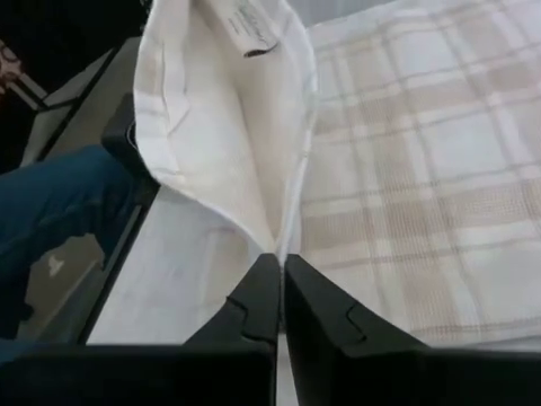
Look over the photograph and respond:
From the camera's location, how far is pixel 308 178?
0.222 meters

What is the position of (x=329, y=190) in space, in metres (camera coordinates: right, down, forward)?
(0.034, -0.007, 0.213)

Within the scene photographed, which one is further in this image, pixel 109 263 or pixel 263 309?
pixel 109 263

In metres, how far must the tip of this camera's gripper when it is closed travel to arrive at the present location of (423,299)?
0.090

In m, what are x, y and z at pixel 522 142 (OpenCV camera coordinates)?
(0.127, -0.030, 0.191)

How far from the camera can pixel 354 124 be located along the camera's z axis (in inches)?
9.13

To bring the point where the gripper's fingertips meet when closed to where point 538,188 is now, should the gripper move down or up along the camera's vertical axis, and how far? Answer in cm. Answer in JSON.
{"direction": "up", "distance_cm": 2.6}

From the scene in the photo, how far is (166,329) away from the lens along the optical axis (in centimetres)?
19.9

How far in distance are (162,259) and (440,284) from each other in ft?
0.506

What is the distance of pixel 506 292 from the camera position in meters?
0.158

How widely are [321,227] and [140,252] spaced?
4.67 inches

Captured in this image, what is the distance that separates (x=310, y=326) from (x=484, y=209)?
0.468 feet

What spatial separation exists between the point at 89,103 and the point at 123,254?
6.654 feet

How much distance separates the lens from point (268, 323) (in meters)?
0.064

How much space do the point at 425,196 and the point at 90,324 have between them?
20.7 cm

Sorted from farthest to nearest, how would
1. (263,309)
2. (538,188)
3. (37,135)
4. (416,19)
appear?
(37,135), (416,19), (538,188), (263,309)

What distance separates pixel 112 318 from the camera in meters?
0.213

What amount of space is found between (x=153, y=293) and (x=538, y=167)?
0.213 m

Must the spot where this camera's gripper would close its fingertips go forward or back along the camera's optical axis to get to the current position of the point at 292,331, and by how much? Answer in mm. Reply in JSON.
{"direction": "back", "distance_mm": 21}

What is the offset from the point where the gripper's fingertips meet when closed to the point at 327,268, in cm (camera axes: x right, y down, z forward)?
(2.5, 1.5, 7.9)

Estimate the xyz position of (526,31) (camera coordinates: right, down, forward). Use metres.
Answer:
(0.154, -0.103, 0.228)

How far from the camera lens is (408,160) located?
206 mm

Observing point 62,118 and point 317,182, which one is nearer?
point 317,182

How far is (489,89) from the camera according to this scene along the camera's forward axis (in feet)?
0.700

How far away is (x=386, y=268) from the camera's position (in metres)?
0.179

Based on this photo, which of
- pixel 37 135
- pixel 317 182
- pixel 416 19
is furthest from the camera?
pixel 37 135
